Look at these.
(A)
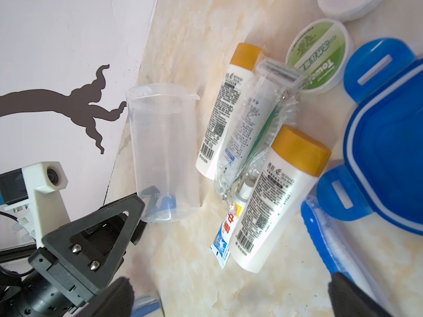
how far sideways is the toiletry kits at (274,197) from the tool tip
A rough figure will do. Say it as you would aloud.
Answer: three centimetres right
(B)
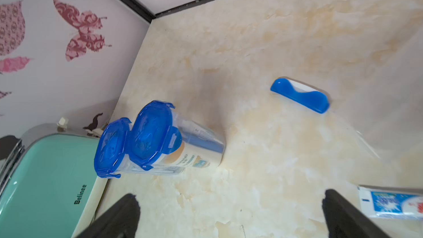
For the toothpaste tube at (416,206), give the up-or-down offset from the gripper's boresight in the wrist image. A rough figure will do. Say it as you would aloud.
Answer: ten centimetres down
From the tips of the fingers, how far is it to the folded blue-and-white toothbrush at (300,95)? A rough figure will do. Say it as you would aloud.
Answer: twenty-five centimetres
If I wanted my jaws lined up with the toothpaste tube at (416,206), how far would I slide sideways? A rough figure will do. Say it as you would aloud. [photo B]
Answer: nineteen centimetres right
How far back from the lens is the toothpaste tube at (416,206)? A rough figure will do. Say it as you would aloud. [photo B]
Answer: twenty centimetres
